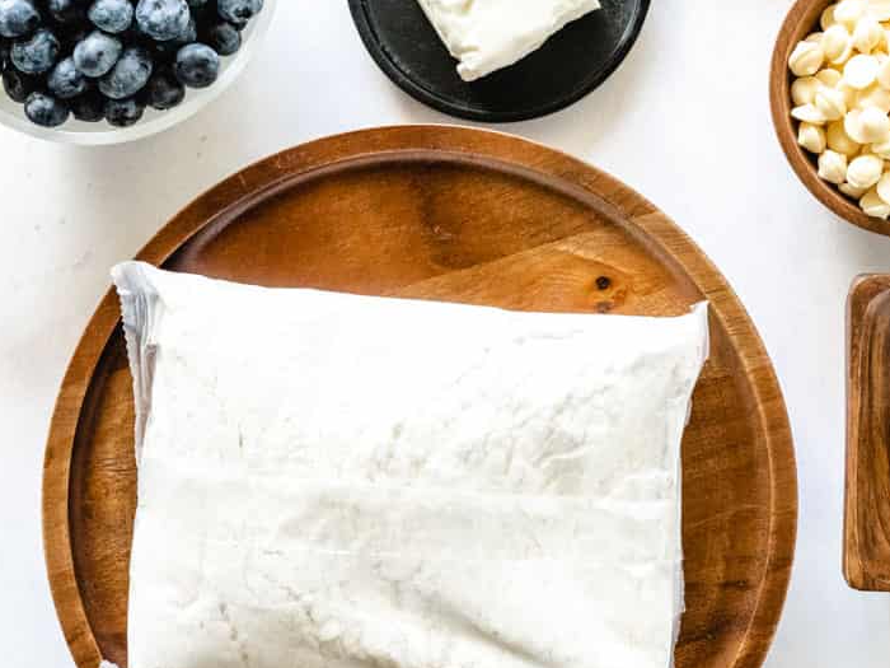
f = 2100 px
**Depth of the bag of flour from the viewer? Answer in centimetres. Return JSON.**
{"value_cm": 67.2}

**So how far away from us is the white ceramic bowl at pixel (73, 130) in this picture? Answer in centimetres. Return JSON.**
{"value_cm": 71.6}

